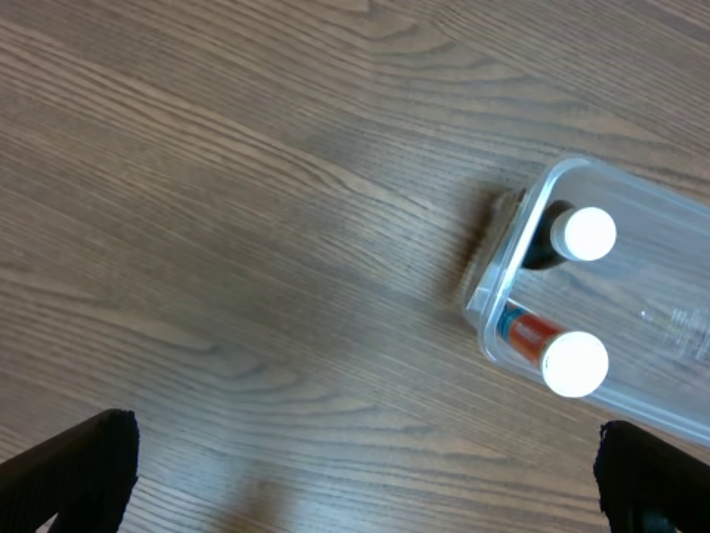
The camera is separated from point (269, 202) by 37 centimeters.
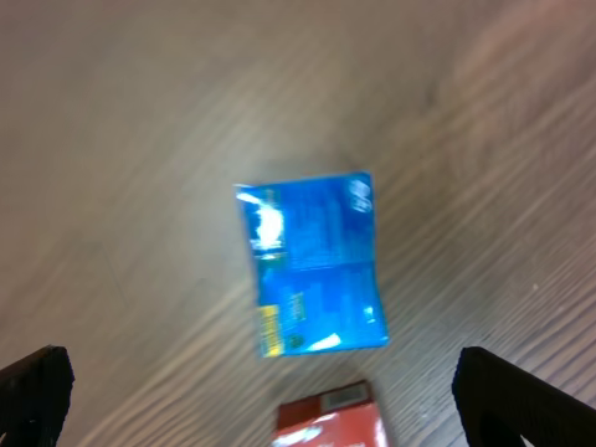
The camera is separated from point (514, 252) by 28 centimeters.
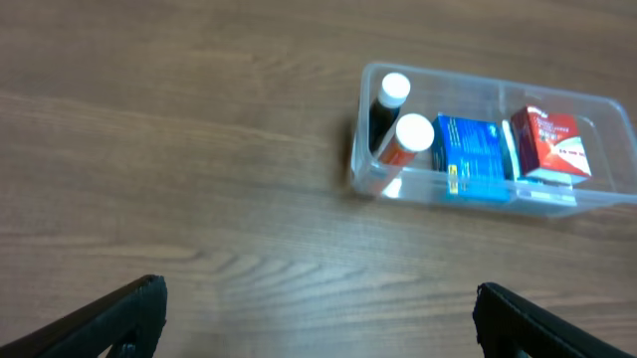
The camera is separated from point (246, 116) by 42 centimeters.
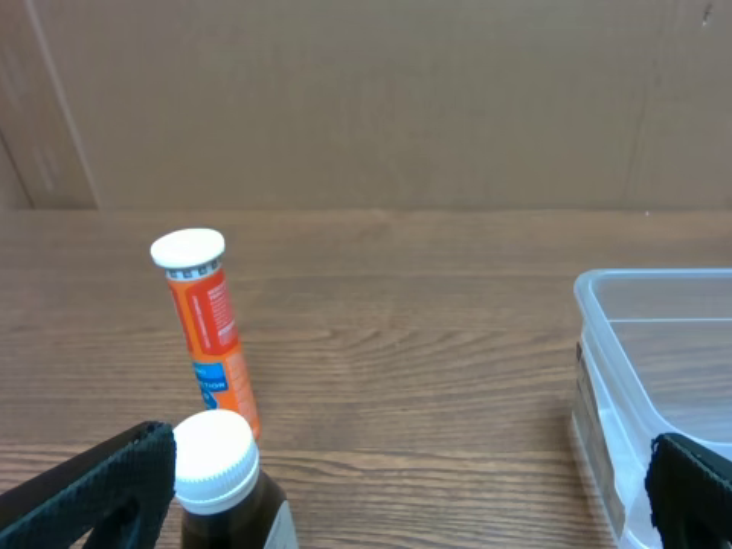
The camera is separated from point (186, 360) by 39 centimeters.
